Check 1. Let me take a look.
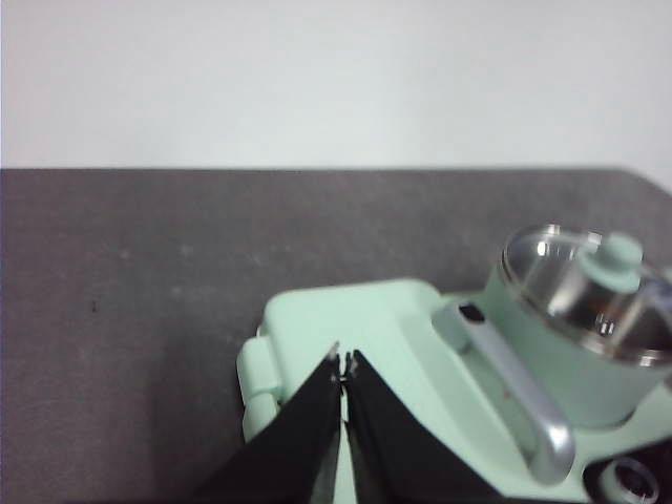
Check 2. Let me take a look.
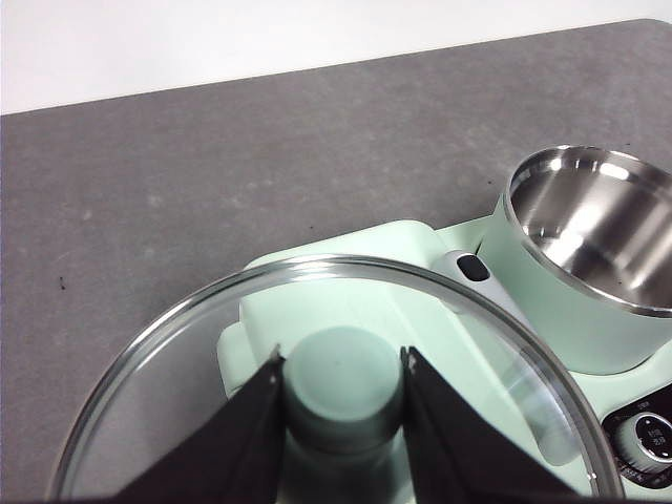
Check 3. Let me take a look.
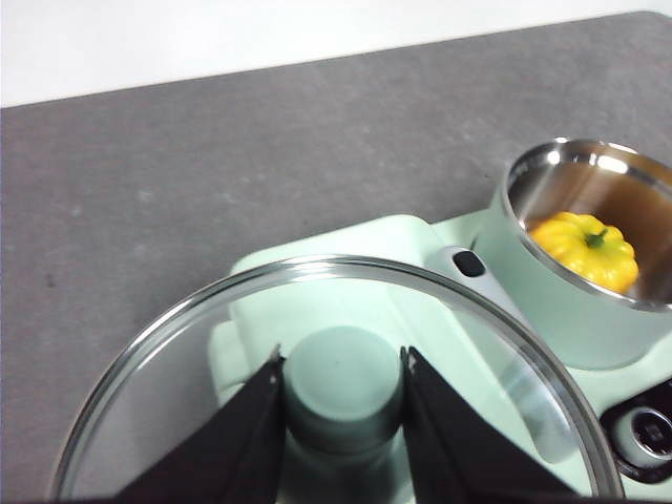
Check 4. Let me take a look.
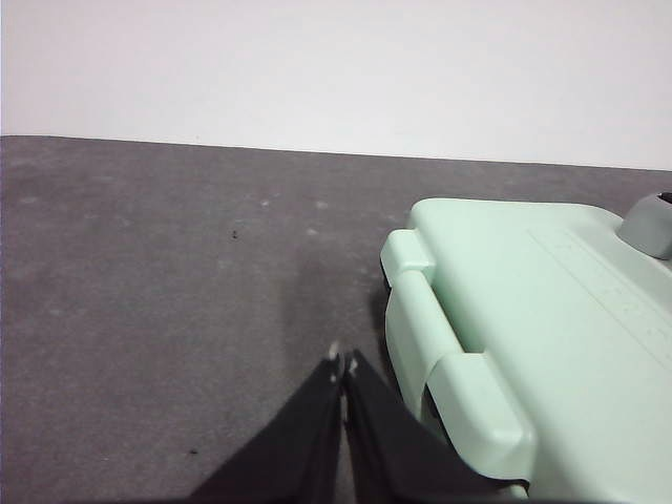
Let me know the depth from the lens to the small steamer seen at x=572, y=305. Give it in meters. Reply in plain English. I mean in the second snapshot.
Measured from the camera, the small steamer seen at x=572, y=305 is 0.309 m away.
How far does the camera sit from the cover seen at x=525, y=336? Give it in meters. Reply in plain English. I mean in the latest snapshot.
The z-distance from the camera to the cover seen at x=525, y=336 is 0.217 m.
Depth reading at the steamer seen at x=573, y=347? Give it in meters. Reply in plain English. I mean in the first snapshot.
The steamer seen at x=573, y=347 is at a depth of 0.346 m.
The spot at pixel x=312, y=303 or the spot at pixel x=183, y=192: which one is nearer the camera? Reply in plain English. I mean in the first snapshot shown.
Of the spot at pixel x=312, y=303 and the spot at pixel x=183, y=192, the shallower in depth is the spot at pixel x=312, y=303.
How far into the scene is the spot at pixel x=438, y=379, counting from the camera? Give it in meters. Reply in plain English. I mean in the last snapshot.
From the look of it, the spot at pixel x=438, y=379 is 0.214 m from the camera.
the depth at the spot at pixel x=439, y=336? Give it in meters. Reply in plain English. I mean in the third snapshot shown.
The depth of the spot at pixel x=439, y=336 is 0.184 m.
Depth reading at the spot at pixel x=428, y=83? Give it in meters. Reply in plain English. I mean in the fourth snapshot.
In camera coordinates, the spot at pixel x=428, y=83 has a depth of 0.695 m.
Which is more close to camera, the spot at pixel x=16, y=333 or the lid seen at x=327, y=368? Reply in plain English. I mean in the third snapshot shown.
Between the spot at pixel x=16, y=333 and the lid seen at x=327, y=368, the one that comes first in depth is the lid seen at x=327, y=368.
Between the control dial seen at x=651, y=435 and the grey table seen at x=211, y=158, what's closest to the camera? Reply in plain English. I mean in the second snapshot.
Of the control dial seen at x=651, y=435 and the grey table seen at x=211, y=158, the shallower in depth is the control dial.
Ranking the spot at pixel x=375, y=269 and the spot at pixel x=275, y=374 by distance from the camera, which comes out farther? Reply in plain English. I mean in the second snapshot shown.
Measured from the camera, the farther of the spot at pixel x=375, y=269 and the spot at pixel x=275, y=374 is the spot at pixel x=375, y=269.
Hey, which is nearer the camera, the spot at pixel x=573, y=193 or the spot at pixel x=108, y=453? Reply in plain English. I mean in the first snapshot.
Of the spot at pixel x=573, y=193 and the spot at pixel x=108, y=453, nearest the camera position is the spot at pixel x=108, y=453.
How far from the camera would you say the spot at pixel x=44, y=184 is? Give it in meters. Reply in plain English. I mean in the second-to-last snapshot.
The z-distance from the camera to the spot at pixel x=44, y=184 is 0.491 m.
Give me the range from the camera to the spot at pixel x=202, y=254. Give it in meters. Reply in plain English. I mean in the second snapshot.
The depth of the spot at pixel x=202, y=254 is 0.463 m.
